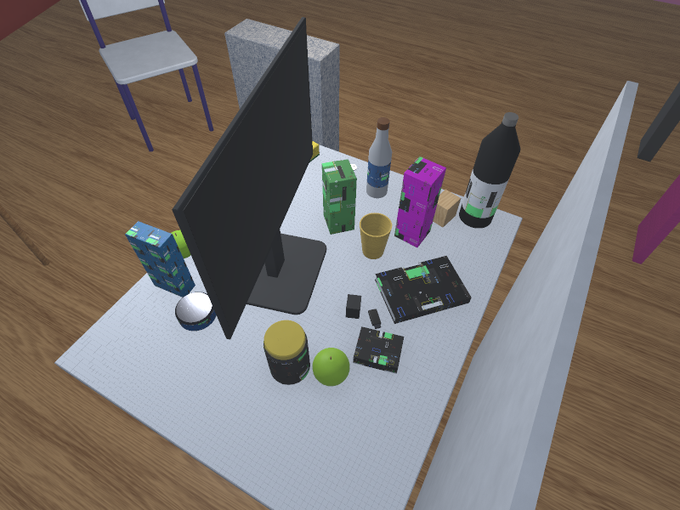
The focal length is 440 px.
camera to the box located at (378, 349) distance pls 90.5 centimeters.
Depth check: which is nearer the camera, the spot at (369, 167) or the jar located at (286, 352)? The jar located at (286, 352).
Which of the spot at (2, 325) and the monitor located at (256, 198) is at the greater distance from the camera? The spot at (2, 325).
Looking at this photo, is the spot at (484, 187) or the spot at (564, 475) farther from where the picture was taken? The spot at (564, 475).
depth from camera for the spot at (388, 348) 90.7 centimeters.
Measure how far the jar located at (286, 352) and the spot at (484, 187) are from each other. 61.2 centimeters.
